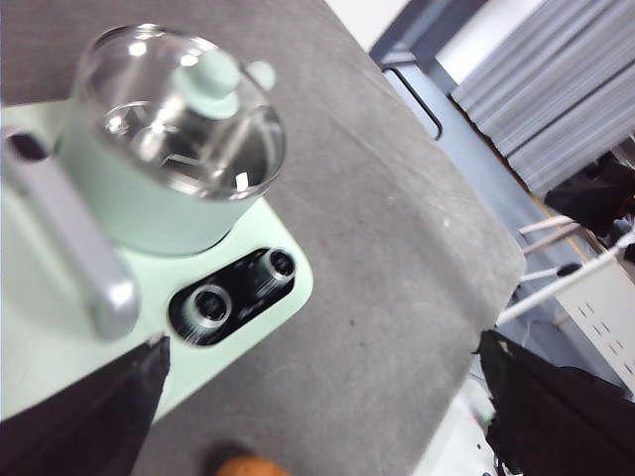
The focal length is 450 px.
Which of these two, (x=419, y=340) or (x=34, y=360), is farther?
(x=419, y=340)

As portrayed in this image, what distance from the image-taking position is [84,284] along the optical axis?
0.260 metres

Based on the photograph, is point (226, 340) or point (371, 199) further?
point (371, 199)

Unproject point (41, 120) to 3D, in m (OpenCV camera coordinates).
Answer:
(-0.223, -0.093, 0.355)

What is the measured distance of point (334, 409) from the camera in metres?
0.448

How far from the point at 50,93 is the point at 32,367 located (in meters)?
0.313

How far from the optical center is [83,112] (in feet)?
0.952

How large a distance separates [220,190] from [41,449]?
24.6 cm

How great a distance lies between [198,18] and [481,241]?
59.0cm

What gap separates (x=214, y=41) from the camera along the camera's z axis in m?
0.654

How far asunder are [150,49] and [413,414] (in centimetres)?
44.4

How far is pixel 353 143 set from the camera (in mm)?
731

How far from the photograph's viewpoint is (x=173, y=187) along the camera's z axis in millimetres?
294

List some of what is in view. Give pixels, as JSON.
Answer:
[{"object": "potato", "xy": [243, 464]}]

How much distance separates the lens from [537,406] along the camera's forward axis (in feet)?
0.307

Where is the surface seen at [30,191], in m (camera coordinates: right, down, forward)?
(-0.169, -0.027, 0.260)

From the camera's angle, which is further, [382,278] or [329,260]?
[382,278]

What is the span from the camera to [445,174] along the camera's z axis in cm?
87.2
